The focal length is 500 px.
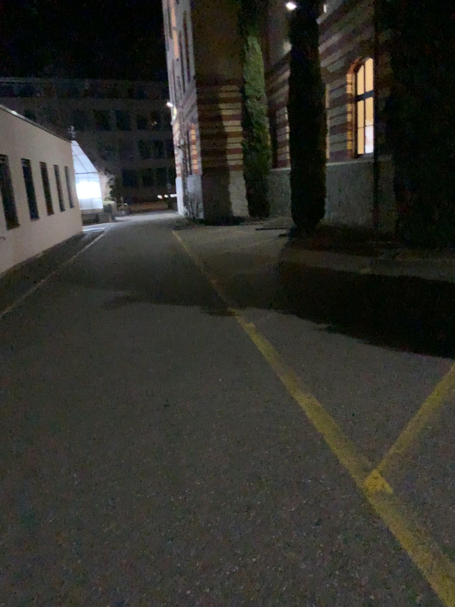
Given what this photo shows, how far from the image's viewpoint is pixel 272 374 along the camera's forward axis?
4.05 metres

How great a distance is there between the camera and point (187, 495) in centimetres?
256

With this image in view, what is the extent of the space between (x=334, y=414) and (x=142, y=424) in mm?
1273

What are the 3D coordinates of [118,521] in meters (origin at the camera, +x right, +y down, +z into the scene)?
(-0.52, 1.07, 2.41)

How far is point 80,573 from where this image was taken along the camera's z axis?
2094mm

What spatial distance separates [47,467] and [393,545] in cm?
195

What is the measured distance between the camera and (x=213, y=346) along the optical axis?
4883 millimetres

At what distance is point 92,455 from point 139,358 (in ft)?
5.65

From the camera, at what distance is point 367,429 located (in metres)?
3.05

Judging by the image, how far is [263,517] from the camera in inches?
92.2

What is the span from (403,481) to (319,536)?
576 millimetres

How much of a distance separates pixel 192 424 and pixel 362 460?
1.13m

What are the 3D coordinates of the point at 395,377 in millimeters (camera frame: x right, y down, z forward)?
(1269, 601, 3781)

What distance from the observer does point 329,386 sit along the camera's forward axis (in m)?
3.73

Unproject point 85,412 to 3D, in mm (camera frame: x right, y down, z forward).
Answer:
(-1021, 837, 3648)

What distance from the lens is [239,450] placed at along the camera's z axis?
2.94 meters

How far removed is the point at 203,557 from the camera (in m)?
2.12
